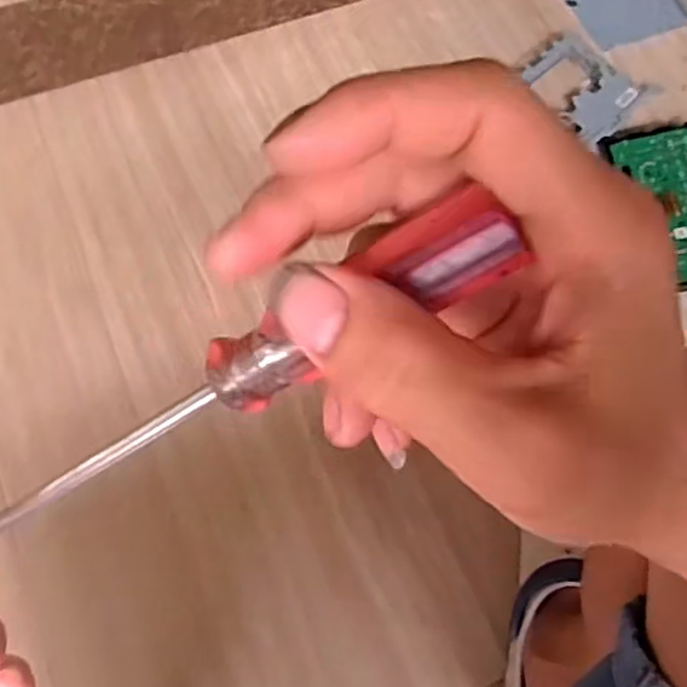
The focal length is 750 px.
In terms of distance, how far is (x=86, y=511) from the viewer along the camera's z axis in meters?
0.72

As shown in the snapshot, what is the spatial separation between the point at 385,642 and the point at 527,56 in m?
0.71

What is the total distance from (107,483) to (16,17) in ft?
2.05

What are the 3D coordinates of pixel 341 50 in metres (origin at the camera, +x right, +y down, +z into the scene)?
(-0.002, -0.383, 0.974)

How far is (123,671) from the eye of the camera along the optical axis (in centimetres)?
68.7

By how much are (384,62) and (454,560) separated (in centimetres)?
62.3

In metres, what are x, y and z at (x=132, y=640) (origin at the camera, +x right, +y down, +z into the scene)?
(-0.190, 0.268, 0.696)

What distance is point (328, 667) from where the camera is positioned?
2.276 feet

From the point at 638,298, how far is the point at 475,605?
2.027 ft

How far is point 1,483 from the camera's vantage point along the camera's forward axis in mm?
730

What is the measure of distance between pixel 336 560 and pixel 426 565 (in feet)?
0.28

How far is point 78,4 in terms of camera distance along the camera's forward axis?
38.19 inches

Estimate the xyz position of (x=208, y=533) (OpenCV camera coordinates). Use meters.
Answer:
(-0.127, 0.180, 0.723)

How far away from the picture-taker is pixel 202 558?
0.72 m

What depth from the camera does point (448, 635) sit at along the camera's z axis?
709mm

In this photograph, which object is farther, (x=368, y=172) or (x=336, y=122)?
(x=368, y=172)

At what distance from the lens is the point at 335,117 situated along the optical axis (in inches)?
5.78

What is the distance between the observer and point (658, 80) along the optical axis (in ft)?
3.15

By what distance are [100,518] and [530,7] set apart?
0.79 meters
